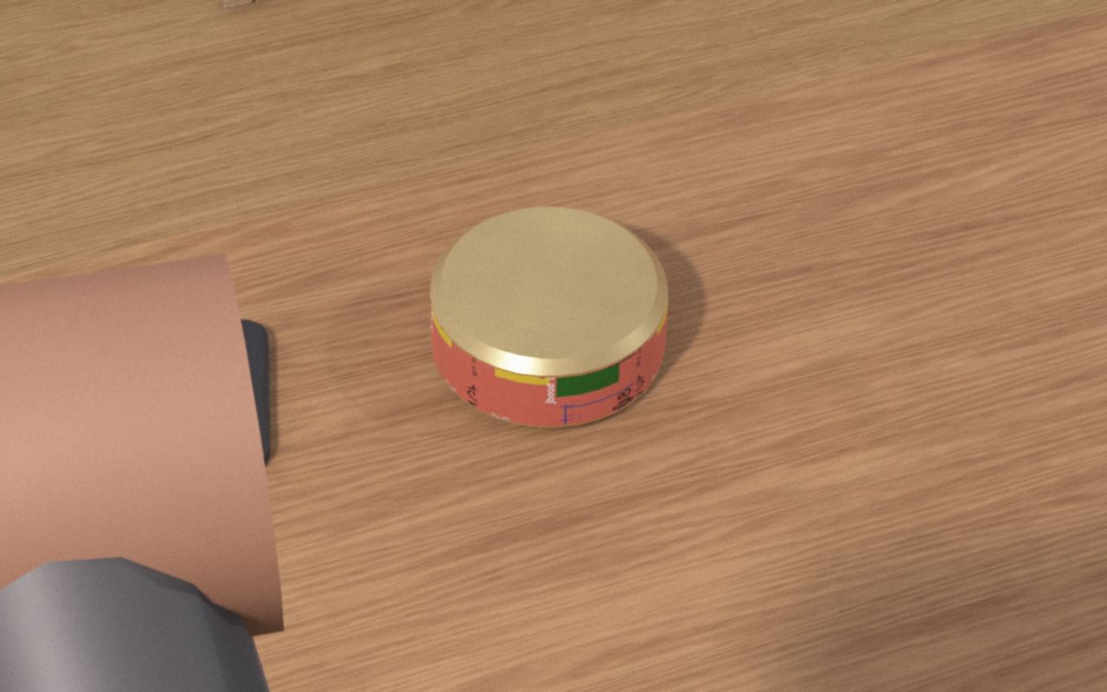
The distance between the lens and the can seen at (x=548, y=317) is 91.1 cm.
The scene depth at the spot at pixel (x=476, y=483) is 90.4 cm.
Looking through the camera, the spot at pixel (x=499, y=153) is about 207.3 cm away.
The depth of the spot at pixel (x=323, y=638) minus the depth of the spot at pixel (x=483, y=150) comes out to -121.9 cm.
